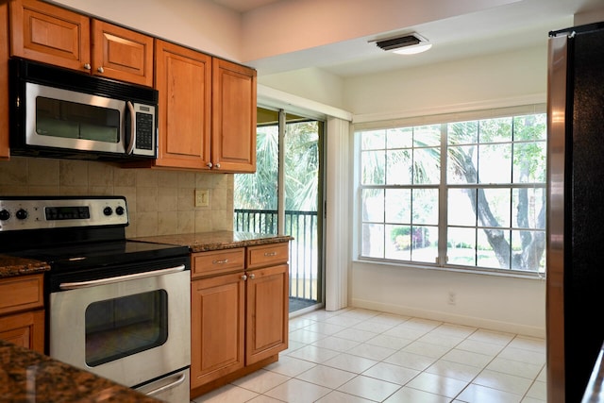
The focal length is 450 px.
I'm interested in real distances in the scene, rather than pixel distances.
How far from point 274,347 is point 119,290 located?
131cm

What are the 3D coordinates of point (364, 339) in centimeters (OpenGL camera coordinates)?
(52, -114, -371)

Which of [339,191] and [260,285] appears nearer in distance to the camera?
[260,285]

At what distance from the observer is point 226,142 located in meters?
3.05

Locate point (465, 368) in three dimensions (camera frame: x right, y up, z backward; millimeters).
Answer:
(1123, -1146, -3068)

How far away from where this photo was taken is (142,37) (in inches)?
99.7

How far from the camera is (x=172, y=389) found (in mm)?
2336

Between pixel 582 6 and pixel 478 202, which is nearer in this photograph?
pixel 582 6

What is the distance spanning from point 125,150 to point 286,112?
210cm

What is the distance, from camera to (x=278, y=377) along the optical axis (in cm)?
287

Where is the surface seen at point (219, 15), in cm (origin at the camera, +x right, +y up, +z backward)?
(-55, 125, -301)

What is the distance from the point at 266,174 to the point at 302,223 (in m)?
0.76

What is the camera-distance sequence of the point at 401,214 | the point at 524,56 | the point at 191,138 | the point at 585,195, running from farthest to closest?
the point at 401,214
the point at 524,56
the point at 191,138
the point at 585,195

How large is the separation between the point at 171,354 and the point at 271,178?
2.15 metres

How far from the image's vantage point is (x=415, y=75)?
4422 millimetres

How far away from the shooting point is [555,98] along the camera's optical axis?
4.11ft

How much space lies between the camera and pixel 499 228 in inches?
157

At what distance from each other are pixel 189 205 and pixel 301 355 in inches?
53.9

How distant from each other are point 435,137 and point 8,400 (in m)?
4.24

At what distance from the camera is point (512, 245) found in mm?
3943

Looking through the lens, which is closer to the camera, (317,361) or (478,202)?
(317,361)

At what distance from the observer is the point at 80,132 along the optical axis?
7.30 feet

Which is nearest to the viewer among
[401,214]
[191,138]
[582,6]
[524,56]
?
[582,6]
